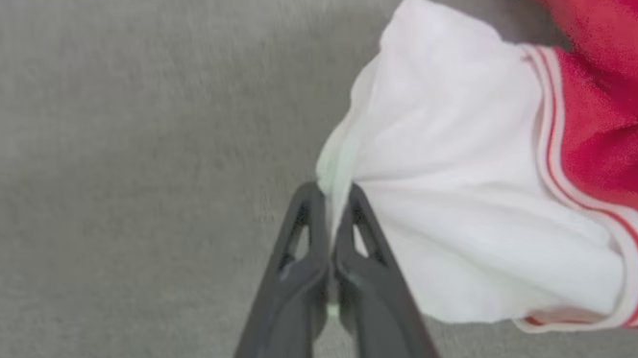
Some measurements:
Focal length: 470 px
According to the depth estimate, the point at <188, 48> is 225 mm from the camera.
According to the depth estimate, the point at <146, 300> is 208 mm from the camera.
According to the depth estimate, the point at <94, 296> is 208 mm from the camera.
